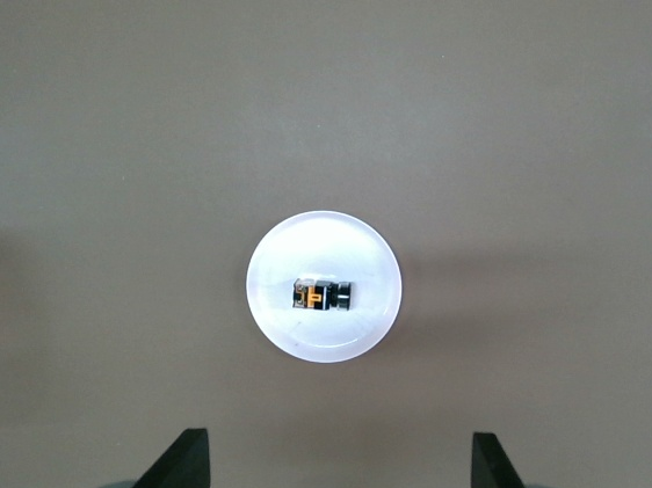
Q1. From this vantage point, how far off is the switch near (323, 296) in inches?
A1. 20.4 in.

Q2. does the gripper need to shift right to line up with the switch near (323, 296)
A2. No.

